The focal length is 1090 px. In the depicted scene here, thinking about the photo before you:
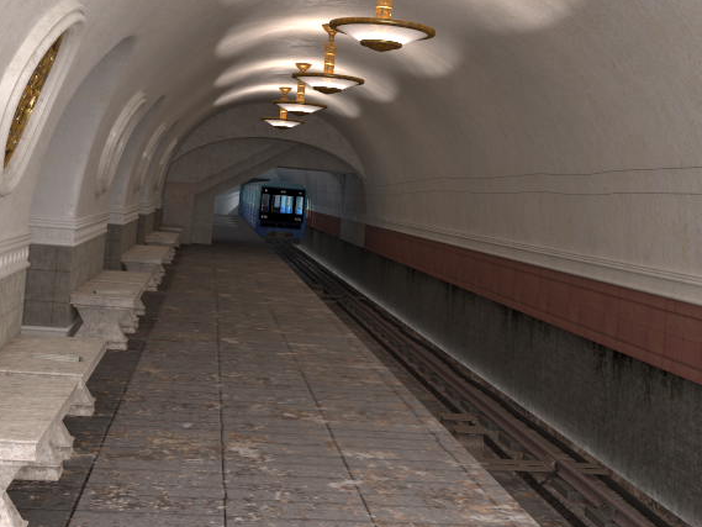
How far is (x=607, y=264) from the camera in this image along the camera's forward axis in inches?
465

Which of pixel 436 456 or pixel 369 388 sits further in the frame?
pixel 369 388

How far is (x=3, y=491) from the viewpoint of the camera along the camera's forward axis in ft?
16.1

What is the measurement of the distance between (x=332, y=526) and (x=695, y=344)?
5142 mm

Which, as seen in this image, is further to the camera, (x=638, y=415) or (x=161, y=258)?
(x=161, y=258)

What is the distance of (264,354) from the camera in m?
11.2

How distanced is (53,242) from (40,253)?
17 cm

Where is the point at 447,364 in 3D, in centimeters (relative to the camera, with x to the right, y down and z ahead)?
(161, 168, 1843)

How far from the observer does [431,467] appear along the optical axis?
703cm

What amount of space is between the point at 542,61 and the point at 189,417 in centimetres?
585

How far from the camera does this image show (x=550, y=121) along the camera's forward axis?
1270cm

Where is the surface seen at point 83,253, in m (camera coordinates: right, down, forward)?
(-2.78, -0.11, 11.51)

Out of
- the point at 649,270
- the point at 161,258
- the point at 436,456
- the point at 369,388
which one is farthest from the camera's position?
the point at 161,258

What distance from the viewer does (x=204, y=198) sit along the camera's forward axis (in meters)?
31.5

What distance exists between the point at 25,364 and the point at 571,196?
7.88m

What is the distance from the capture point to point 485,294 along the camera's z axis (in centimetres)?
1701

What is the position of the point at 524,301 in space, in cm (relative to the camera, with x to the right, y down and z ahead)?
(237, 52, 1489)

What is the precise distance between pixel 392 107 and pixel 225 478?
1478cm

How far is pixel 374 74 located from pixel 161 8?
989cm

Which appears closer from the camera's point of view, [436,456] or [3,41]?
[3,41]

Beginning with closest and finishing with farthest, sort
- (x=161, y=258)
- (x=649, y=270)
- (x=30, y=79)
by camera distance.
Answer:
(x=30, y=79), (x=649, y=270), (x=161, y=258)

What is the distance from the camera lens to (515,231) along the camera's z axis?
50.9 ft

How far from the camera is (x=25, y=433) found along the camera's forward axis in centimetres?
493
